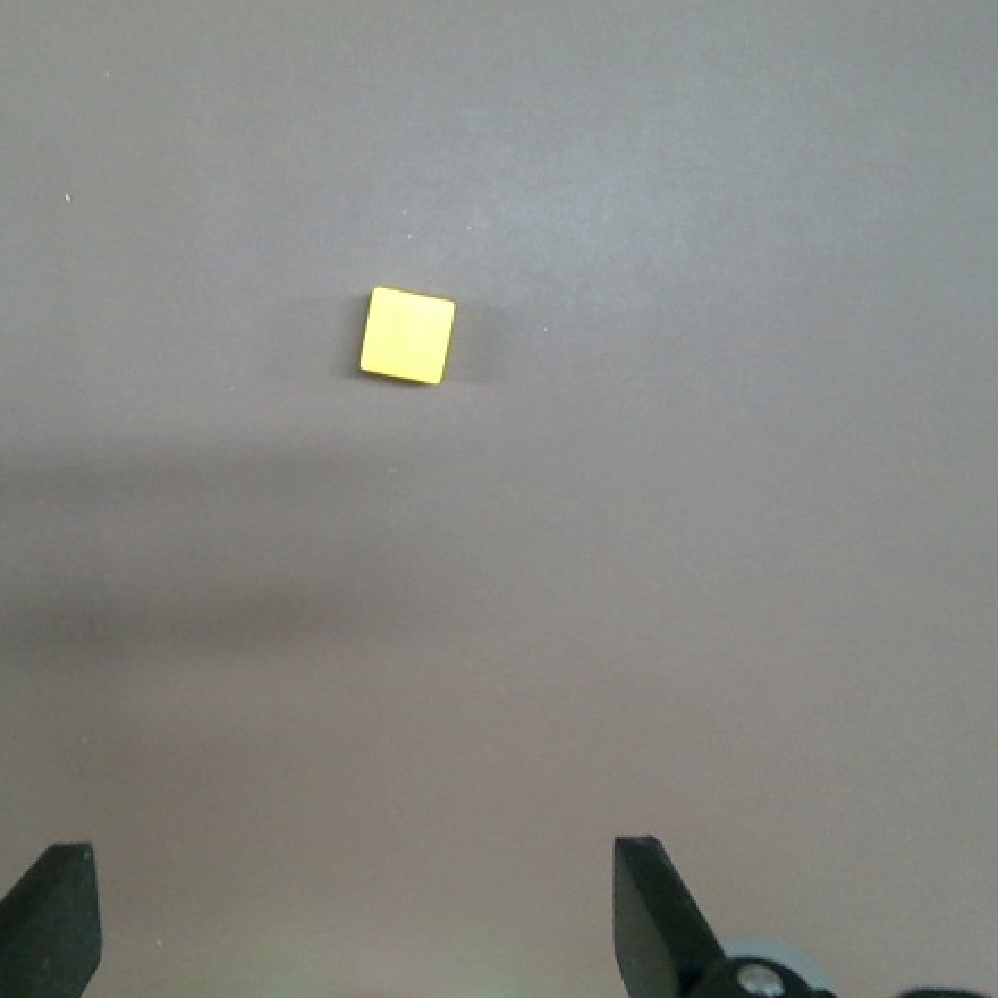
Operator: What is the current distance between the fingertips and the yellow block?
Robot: About 40.7 centimeters from the yellow block.
